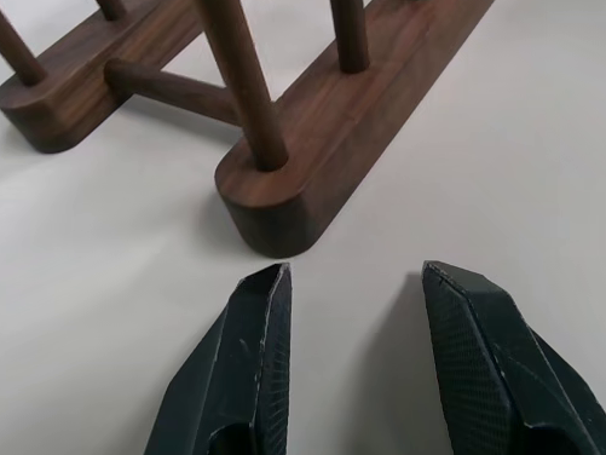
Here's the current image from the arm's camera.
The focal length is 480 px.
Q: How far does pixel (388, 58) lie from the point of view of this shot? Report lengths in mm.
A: 127 mm
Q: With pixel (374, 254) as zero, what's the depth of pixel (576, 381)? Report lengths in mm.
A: -46 mm
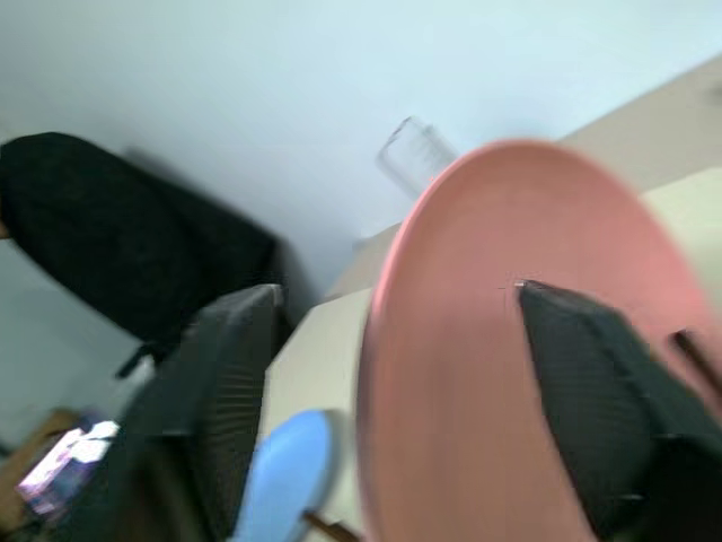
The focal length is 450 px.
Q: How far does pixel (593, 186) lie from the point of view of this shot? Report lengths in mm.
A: 169 mm
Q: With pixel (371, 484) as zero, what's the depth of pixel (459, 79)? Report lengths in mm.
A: 525 mm
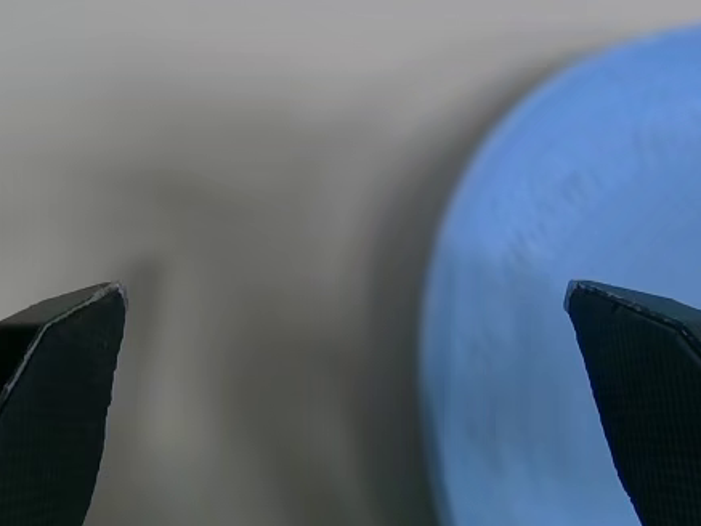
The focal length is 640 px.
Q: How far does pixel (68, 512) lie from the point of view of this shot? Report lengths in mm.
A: 76 mm
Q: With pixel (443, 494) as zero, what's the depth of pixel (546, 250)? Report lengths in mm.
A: 26 mm
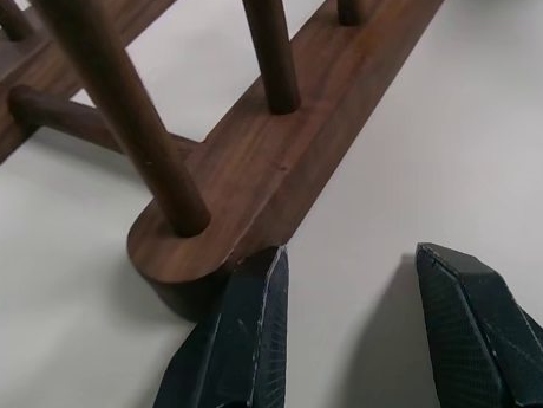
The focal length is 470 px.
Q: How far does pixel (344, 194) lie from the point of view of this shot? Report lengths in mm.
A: 121 mm
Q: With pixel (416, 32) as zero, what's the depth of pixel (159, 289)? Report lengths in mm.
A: -57 mm
